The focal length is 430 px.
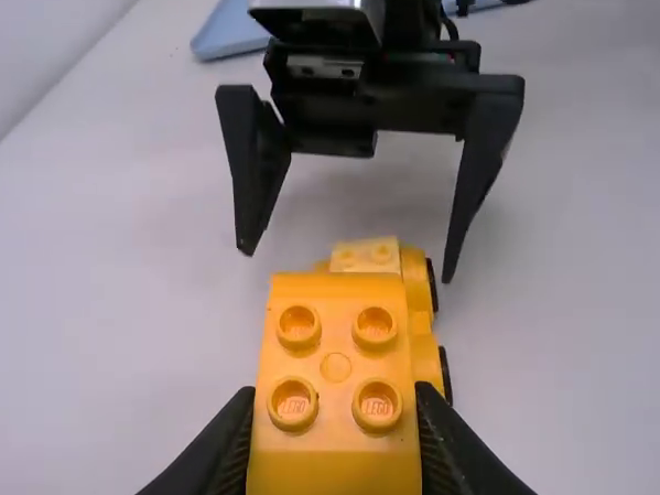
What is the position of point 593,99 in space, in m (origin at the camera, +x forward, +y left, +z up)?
(0.292, -0.181, 0.102)

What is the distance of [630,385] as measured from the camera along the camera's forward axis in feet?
0.562

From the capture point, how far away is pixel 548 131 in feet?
0.924

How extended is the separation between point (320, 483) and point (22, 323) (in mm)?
279

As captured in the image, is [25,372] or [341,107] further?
[25,372]

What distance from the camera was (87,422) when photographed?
8.58 inches

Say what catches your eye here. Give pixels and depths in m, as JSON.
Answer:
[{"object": "four-studded block", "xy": [335, 364], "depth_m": 0.091}]

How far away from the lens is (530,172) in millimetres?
261

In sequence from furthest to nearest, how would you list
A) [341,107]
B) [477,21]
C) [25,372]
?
[477,21], [25,372], [341,107]

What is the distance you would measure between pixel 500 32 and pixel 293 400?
1.316 feet

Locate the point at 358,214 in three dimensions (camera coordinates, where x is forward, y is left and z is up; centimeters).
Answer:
(27.1, -1.8, 2.1)

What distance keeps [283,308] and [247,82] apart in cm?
38.5

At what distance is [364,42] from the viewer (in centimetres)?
18.5

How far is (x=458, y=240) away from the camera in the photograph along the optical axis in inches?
7.21

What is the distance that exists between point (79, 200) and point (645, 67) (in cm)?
44.6

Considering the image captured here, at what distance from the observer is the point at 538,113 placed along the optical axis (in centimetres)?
29.7

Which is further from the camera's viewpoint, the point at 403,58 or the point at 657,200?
the point at 657,200

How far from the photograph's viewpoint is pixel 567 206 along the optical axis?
23.8 cm
